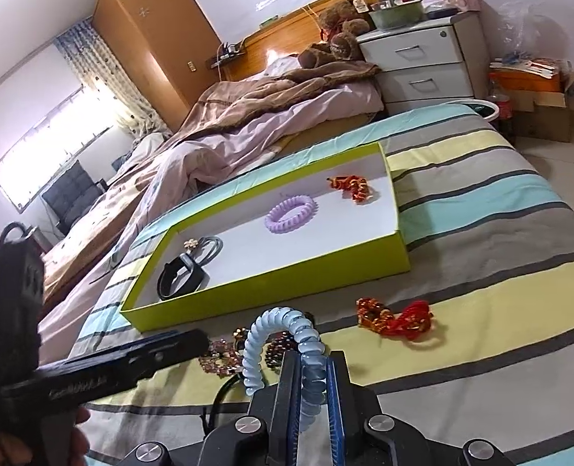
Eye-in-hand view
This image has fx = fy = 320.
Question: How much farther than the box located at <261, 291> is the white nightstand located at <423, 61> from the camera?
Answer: ~74.3 centimetres

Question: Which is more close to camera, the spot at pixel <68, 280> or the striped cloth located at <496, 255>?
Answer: the striped cloth located at <496, 255>

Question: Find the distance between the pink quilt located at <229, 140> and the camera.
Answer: ~100.3 centimetres

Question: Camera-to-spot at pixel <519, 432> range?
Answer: ~9.3 centimetres

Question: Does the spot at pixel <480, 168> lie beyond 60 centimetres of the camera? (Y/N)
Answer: N

